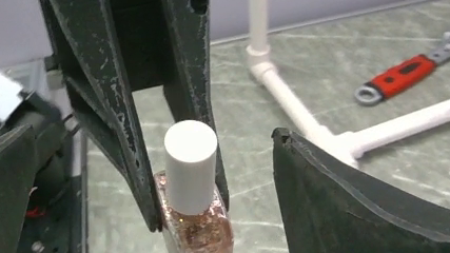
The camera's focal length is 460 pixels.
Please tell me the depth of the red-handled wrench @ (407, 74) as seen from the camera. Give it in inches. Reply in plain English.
The range from the camera to the red-handled wrench @ (407, 74) is 25.1 in.
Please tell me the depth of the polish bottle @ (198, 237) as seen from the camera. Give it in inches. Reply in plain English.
The range from the camera to the polish bottle @ (198, 237) is 6.2 in.
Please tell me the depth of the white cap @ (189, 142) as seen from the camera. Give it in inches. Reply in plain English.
The range from the camera to the white cap @ (189, 142) is 5.3 in.
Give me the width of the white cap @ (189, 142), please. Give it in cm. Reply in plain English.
The white cap @ (189, 142) has a width of 1.4 cm.
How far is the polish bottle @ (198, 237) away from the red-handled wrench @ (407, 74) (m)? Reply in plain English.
The real-world distance between the polish bottle @ (198, 237) and the red-handled wrench @ (407, 74) is approximately 0.584 m.
